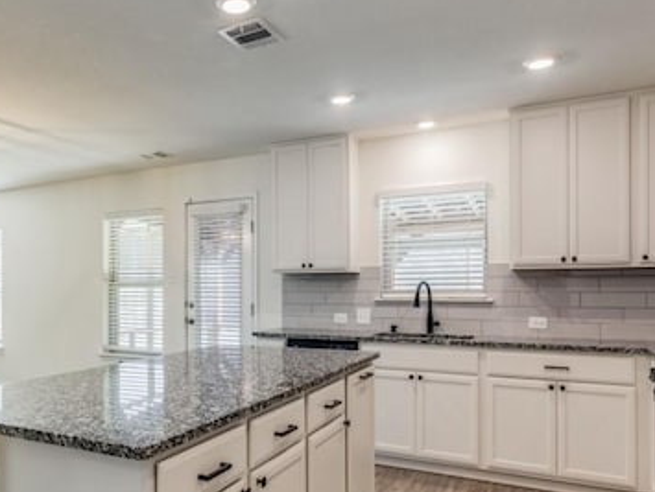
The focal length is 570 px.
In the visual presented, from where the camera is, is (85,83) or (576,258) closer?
(85,83)

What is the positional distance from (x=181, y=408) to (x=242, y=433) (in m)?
0.22

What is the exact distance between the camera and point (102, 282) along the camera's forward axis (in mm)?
6122

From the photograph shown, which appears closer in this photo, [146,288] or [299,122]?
[299,122]

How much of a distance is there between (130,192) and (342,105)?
9.85 ft

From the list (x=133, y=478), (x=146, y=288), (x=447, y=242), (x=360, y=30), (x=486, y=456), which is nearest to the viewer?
(x=133, y=478)

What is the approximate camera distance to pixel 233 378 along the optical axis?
92.1 inches

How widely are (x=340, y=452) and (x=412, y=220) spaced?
2517 millimetres

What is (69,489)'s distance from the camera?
1.47m

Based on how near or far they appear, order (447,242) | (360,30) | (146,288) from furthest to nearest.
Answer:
(146,288), (447,242), (360,30)

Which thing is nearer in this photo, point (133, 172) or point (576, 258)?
point (576, 258)

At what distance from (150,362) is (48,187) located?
4511 mm

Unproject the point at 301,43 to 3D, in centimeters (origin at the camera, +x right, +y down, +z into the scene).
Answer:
(-15, -104, 299)

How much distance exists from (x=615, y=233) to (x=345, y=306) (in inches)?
80.6

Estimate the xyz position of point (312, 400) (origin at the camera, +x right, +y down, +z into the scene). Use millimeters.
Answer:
(-73, 664, 2428)

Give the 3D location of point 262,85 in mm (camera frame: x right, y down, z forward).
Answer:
(-419, -993, 3571)

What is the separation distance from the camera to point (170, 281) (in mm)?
5751

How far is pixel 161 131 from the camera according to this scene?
4.47 meters

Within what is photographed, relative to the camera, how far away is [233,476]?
5.77ft

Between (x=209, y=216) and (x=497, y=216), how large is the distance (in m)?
2.64

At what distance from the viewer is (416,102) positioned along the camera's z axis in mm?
4071

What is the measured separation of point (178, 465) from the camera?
149 centimetres

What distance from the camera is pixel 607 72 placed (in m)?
3.70
